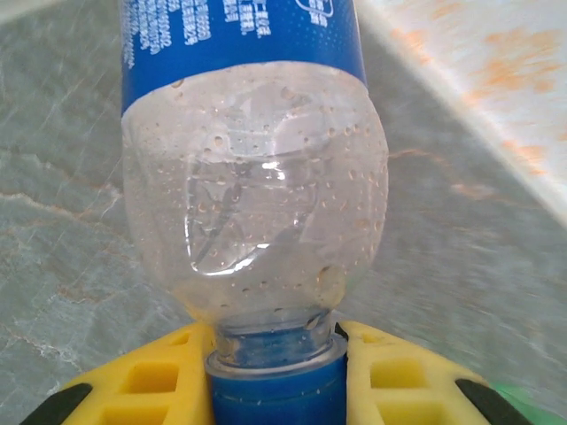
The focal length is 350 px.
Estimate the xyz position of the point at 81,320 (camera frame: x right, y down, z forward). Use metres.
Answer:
(-0.095, 0.051, 0.166)

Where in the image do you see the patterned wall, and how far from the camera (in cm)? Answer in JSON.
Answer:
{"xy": [478, 80], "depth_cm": 29.1}

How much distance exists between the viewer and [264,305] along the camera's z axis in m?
0.065

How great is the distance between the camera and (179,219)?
67 millimetres

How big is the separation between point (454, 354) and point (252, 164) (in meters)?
0.208

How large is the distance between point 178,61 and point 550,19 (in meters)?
0.286

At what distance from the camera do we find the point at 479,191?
10.24 inches

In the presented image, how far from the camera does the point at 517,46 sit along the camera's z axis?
0.258 meters

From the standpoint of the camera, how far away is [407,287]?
218 mm

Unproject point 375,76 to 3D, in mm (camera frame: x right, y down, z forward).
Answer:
(75, -106, 270)

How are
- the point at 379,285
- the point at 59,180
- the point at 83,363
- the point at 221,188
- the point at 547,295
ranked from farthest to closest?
the point at 547,295, the point at 379,285, the point at 59,180, the point at 83,363, the point at 221,188

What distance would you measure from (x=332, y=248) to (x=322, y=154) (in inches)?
0.73

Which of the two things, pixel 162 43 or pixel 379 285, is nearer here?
pixel 162 43

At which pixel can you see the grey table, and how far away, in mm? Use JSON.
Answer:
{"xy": [62, 221], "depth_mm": 178}

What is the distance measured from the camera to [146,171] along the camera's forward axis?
7.1 cm

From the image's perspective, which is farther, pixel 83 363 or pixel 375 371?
pixel 83 363

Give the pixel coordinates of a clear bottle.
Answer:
(257, 204)

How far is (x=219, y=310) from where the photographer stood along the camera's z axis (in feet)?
0.217

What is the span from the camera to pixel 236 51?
6.5cm

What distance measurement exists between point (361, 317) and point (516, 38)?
9.26 inches
